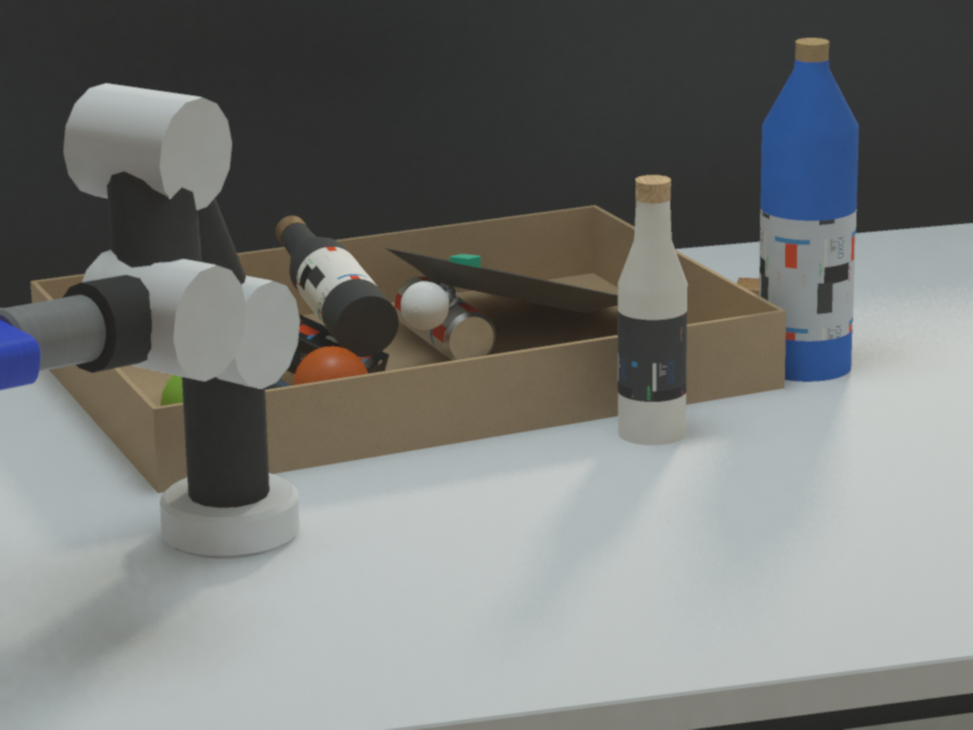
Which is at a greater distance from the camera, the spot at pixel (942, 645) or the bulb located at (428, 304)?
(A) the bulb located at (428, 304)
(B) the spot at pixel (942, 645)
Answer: A
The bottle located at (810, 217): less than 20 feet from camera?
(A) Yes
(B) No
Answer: A
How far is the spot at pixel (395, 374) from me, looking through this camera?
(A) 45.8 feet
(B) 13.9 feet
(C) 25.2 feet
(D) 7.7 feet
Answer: D
